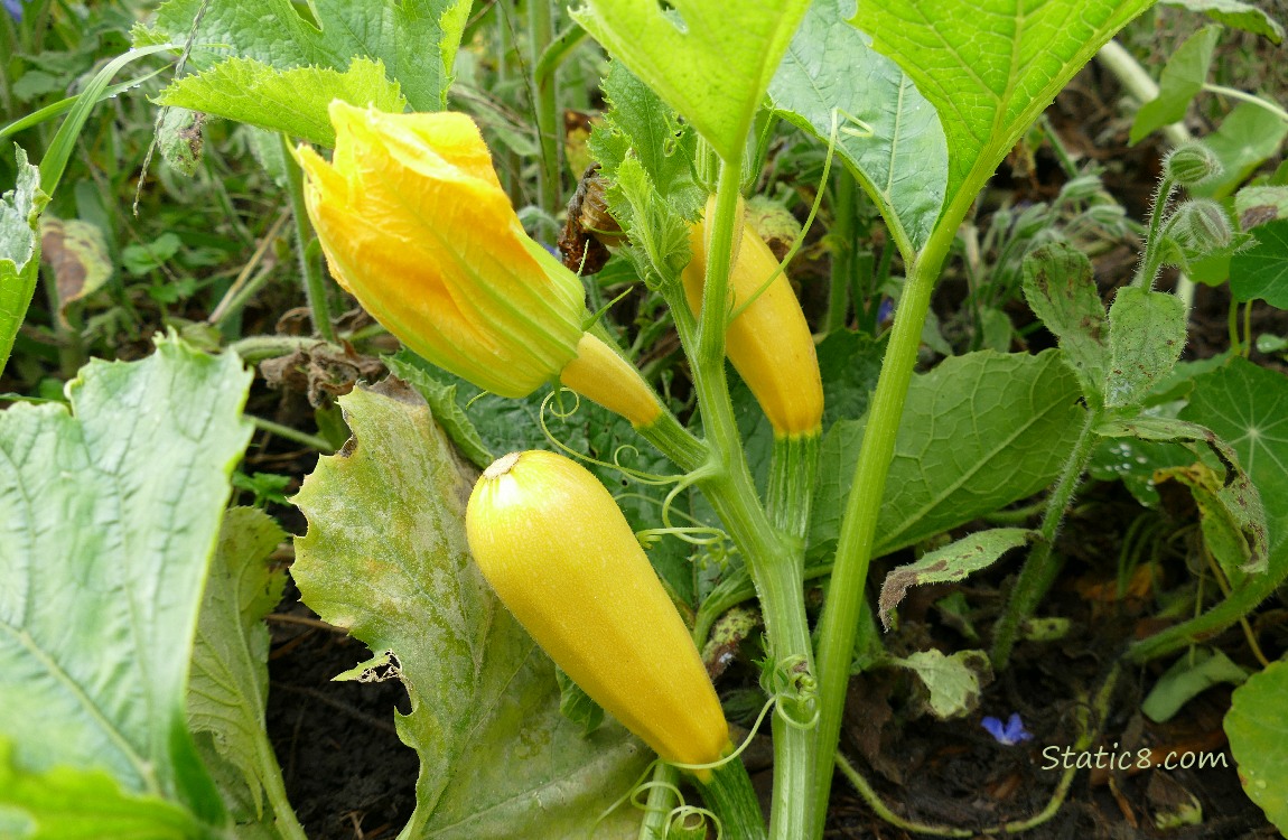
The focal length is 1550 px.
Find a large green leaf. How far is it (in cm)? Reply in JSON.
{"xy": [959, 446], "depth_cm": 63.1}
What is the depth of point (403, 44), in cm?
59.9
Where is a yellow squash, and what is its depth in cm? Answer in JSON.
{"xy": [594, 600], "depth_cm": 53.3}
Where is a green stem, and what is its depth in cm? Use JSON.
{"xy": [1044, 547], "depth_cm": 62.6}
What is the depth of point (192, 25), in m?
0.60
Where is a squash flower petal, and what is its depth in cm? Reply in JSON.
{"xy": [440, 248], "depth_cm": 49.0}
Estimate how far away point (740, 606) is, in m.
0.63
